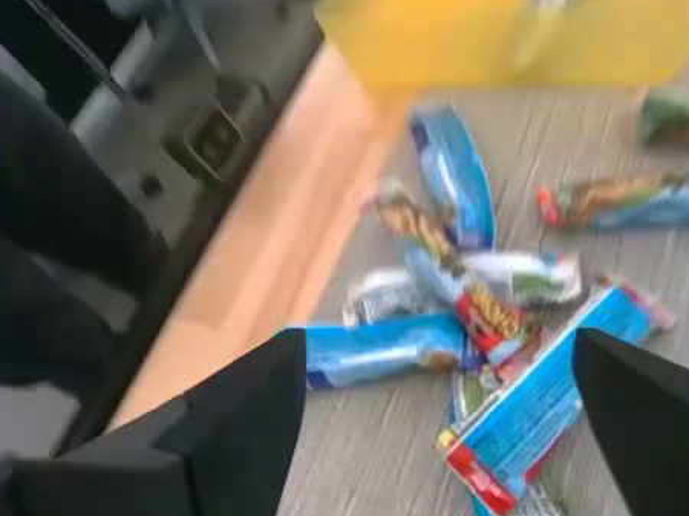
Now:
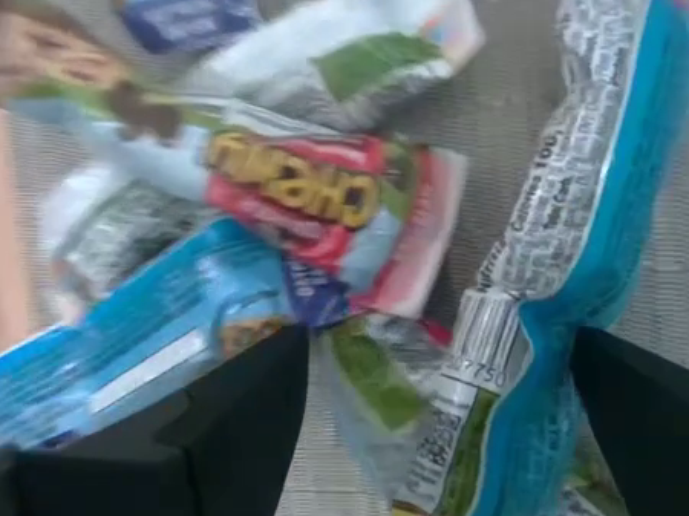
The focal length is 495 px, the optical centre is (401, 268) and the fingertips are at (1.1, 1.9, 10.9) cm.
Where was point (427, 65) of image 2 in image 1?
[555, 294]
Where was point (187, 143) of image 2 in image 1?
[462, 281]
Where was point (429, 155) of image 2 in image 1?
[541, 327]
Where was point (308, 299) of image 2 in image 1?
[468, 356]
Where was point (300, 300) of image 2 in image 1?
[465, 355]
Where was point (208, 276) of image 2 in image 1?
[433, 331]
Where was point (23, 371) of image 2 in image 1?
[322, 338]
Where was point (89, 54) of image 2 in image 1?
[442, 239]
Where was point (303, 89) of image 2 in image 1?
[503, 281]
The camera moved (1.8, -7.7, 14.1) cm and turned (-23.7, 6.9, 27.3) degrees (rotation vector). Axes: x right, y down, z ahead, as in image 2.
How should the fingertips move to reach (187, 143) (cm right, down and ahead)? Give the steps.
Match in image 1: (462, 281)
Lens distortion: small
With the camera's turn undone = (462, 281) rotated by (23.7, -6.9, -27.3) degrees = (354, 56)
Parallax in x = 354 − 187 = 167 px
Pixels from centre = 354 − 401 = -47 px
Depth = (focal length × move right − pixels from centre × move ahead) / parallax = (495 × 1.8 − (-47) × 14.1) / 167 = (891 − (-662.7)) / 167 = 1553.7 / 167 = 9.3 cm
Right of the camera = (x − centre x) × depth / focal length = (187 − 401) × 9.3 / 495 = -4.0 cm
Down from the camera = (y − centre y) × depth / focal length = (143 − 268) × 9.3 / 495 = -2.3 cm
From the fingertips = (right, down, depth) − fingertips = (-4.0, -2.3, 9.3) − (1.1, 1.9, 10.9) = (-5.1, -4.2, -1.6) cm
Would the fingertips close on that exact spot? no
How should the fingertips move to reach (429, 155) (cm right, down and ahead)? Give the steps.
Match in image 1: (541, 327)
Lens distortion: small
With the camera's turn undone = (541, 327) rotated by (23.7, -6.9, -27.3) degrees = (448, 66)
Parallax in y = 66 − 155 = -89 px
Pixels from centre = 66 − 268 = -202 px
Depth = (focal length × move down − pixels from centre × move ahead) / parallax = (495 × (-7.7) − (-202) × 14.1) / (-89) = (-3811.5 − (-2848.2)) / (-89) = -963.3 / (-89) = 10.8 cm
Right of the camera = (x − centre x) × depth / focal length = (429 − 401) × 10.8 / 495 = 0.6 cm
Down from the camera = (y − centre y) × depth / focal length = (155 − 268) × 10.8 / 495 = -2.5 cm
From the fingertips = (right, down, depth) − fingertips = (0.6, -2.5, 10.8) − (1.1, 1.9, 10.9) = (-0.5, -4.4, -0.1) cm
Would the fingertips close on that exact spot? no
